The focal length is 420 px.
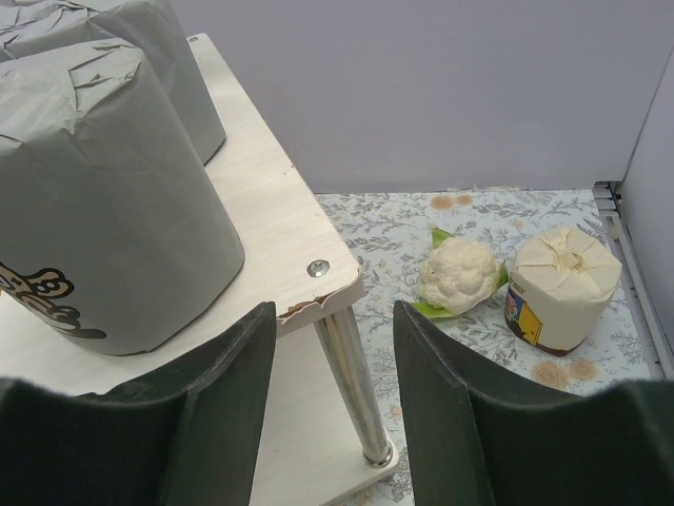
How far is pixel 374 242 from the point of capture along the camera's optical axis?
28.02 inches

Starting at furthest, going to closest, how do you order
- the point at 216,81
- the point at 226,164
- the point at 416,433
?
the point at 216,81 → the point at 226,164 → the point at 416,433

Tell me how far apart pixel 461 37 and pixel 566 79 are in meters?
0.17

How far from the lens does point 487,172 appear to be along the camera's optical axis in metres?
0.74

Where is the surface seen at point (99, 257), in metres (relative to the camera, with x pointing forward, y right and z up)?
(0.154, -0.089, 0.000)

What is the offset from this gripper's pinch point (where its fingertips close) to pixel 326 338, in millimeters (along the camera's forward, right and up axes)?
(94, -5, -29)

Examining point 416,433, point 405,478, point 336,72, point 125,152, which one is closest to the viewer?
point 416,433

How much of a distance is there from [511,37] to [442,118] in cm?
15.1

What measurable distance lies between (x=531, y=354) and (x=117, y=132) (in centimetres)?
52.8

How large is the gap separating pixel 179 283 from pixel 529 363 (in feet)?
1.55

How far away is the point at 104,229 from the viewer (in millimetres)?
149

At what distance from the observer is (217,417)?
78 millimetres

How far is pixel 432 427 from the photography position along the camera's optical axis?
0.09m

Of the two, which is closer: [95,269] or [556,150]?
[95,269]

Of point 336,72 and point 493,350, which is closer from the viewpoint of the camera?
point 493,350

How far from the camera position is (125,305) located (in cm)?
17.3

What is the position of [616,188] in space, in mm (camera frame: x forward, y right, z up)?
(711, 485, 121)

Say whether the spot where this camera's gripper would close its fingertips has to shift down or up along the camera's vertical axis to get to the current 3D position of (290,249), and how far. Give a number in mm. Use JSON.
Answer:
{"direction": "up", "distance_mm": 24}

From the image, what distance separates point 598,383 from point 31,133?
1.875ft

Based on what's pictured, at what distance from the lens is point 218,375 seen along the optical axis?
0.08 metres

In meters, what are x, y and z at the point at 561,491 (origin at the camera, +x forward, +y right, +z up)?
(0.044, 0.024, -0.025)

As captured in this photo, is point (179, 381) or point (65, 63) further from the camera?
point (65, 63)

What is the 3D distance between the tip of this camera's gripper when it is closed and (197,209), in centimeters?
7.9

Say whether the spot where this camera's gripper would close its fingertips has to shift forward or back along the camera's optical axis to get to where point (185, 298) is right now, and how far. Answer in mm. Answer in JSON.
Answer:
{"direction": "forward", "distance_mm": 42}

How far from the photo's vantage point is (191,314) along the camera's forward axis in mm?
198

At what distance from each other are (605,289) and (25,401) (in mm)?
514

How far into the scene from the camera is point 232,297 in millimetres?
211
